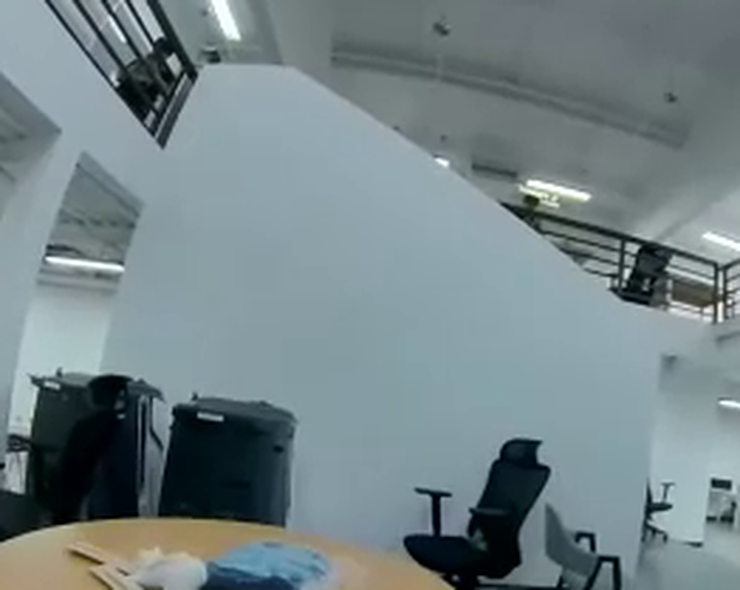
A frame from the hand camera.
depth of the point at (391, 464) approximately 2.46 m
Quick sanity check: the point at (617, 475) more than 1.5 m out from the camera? yes
depth from camera for the point at (473, 433) approximately 2.48 m
depth from camera for the point at (614, 351) approximately 2.58 m
How far back from the lens is the point at (374, 368)? approximately 2.63 m
What's the camera's distance to the point at (204, 337)? approximately 2.75 m
